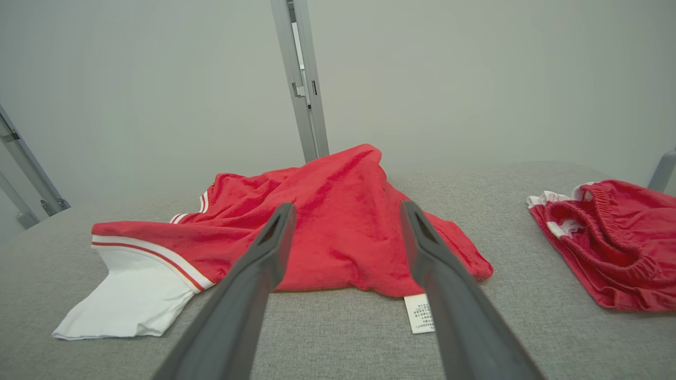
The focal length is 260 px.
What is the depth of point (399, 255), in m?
0.240
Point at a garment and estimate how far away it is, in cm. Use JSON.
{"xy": [609, 226], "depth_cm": 22.6}
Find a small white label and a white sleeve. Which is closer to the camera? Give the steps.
Small white label: at (416, 302), depth ≈ 21.8 cm
White sleeve: at (132, 306), depth ≈ 24.8 cm
Depths: 21.8 < 24.8
Closer to the camera: small white label
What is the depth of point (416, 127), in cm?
69.5
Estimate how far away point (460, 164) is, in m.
0.730
